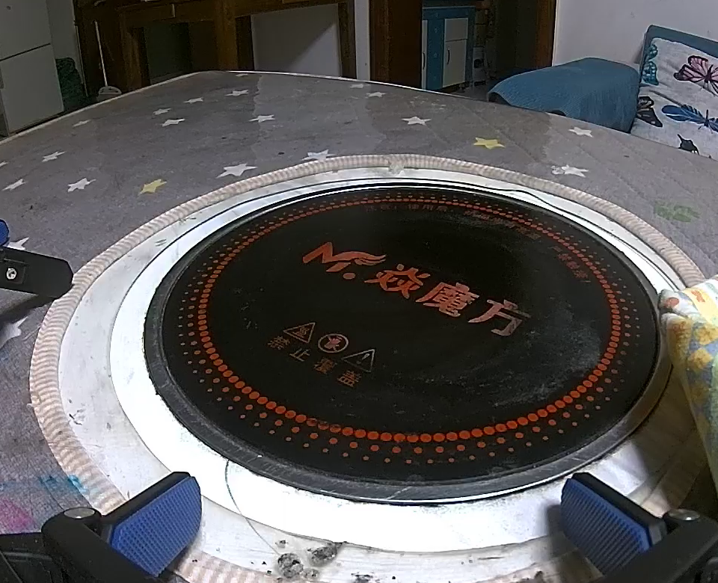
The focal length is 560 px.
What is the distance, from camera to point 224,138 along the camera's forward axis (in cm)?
42.6

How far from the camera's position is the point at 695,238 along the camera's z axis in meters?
0.258

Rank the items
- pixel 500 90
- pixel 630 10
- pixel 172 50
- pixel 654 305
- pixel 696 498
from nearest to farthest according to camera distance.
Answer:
pixel 696 498 < pixel 654 305 < pixel 500 90 < pixel 630 10 < pixel 172 50

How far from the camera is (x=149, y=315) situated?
22.1cm

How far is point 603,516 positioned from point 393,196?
0.738 feet

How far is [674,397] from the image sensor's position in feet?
0.542

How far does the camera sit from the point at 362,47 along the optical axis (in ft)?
8.422

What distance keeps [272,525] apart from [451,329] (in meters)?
0.096

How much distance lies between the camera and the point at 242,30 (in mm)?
2613

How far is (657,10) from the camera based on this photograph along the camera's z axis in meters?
1.597

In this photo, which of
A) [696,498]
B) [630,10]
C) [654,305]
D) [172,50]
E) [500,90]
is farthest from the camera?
[172,50]

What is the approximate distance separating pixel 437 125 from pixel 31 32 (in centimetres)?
459.5

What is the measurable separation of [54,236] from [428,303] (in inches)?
8.81

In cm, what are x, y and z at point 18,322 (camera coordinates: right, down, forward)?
(-16.4, 1.1, 23.0)

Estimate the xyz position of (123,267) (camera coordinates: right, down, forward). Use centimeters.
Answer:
(-11.6, -1.4, 25.6)

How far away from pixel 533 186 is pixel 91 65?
4598mm

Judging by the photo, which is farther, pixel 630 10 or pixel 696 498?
pixel 630 10

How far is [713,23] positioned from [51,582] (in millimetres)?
2143

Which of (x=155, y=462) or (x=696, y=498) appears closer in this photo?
(x=696, y=498)

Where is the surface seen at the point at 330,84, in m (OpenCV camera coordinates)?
(-0.034, -0.238, 0.603)

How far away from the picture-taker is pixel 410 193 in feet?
0.993

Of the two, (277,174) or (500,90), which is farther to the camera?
(500,90)

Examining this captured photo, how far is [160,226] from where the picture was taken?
0.290m
